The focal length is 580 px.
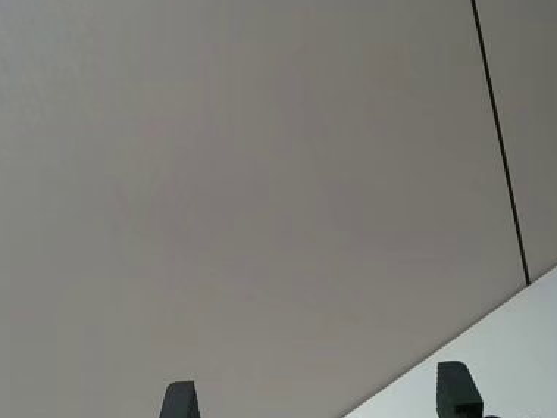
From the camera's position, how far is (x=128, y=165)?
0.329 m

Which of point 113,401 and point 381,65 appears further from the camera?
point 381,65

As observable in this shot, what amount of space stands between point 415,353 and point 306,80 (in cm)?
23.0

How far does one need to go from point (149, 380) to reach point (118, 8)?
0.216 meters

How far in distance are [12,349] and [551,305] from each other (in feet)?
1.319

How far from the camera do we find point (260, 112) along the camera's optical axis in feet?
1.196

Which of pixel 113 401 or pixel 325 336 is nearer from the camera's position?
pixel 113 401

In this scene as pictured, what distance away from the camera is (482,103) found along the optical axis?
45.6cm

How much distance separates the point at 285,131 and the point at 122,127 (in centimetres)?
10.4

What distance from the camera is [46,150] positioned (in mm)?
307

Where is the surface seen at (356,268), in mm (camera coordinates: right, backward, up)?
(56, -416, -43)

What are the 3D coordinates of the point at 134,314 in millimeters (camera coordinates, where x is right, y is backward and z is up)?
(-84, -342, -61)

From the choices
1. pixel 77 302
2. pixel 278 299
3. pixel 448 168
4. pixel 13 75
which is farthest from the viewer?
pixel 448 168

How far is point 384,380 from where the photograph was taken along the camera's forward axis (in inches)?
17.41

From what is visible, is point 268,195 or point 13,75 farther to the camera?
point 268,195

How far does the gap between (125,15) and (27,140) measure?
3.38 inches

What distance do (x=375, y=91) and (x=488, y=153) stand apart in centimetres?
12.6

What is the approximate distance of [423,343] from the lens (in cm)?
45.8

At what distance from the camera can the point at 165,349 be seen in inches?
13.92

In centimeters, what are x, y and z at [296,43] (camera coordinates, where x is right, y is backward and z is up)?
(1.1, -37.0, 10.6)

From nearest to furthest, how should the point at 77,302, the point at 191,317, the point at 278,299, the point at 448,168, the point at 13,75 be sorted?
the point at 13,75, the point at 77,302, the point at 191,317, the point at 278,299, the point at 448,168

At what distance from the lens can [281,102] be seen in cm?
37.1

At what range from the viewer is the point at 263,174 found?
37.1 cm
